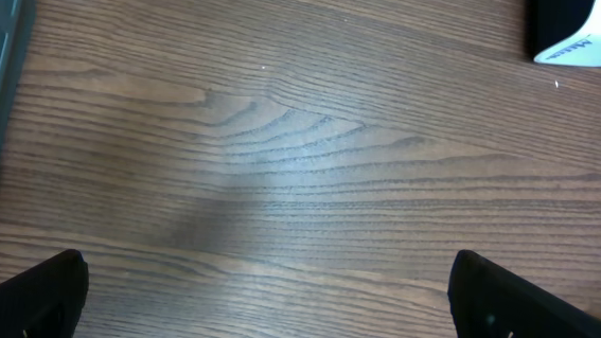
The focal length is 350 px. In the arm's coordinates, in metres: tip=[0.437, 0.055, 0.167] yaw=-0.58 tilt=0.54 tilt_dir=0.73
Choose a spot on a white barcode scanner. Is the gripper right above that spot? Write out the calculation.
White barcode scanner: pixel (569, 0)
Spot straight below the gripper: (227, 206)
Gap right in the picture: about 0.265 m
Gap up in the picture: about 0.164 m
Picture right, in the arm's axes = (cos(yaw), sin(yaw)) = (cos(-0.58), sin(-0.58)) = (0.836, -0.548)
Picture up, in the arm's axes = (-sin(yaw), cos(yaw)) = (0.548, 0.836)
Move = gap right * picture right + gap up * picture up = 0.265 * (0.836, -0.548) + 0.164 * (0.548, 0.836) = (0.311, -0.008) m
Target = tip + move = (0.437, 0.055) + (0.311, -0.008) = (0.748, 0.047) m
Length of the move = sqrt(0.311^2 + (-0.008)^2) = 0.311 m
Lined up (within 0.02 m)? 0.311 >= 0.02, so no
